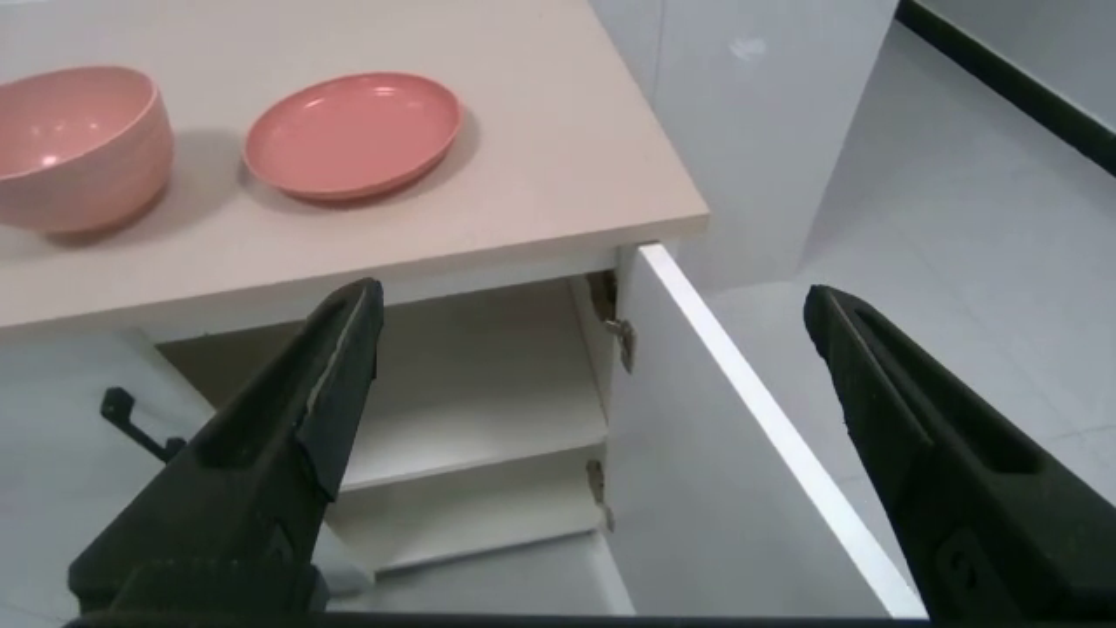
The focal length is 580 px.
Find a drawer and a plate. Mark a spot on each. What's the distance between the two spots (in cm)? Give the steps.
Drawer: pixel (536, 438), depth ~ 72.7 cm
Plate: pixel (358, 133), depth ~ 50.2 cm
Gap in the image plane ~ 35.0 cm
Depth gap = 72.7 - 50.2 = 22.5 cm
Total distance = sqrt(gap in the image plane**2 + depth gap**2) = sqrt(35.0**2 + 22.5**2) = 41.6 cm
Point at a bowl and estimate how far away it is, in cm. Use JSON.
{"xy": [72, 138], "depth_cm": 44.2}
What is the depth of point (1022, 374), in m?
1.305
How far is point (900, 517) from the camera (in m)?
0.093
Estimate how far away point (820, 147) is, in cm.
121.8
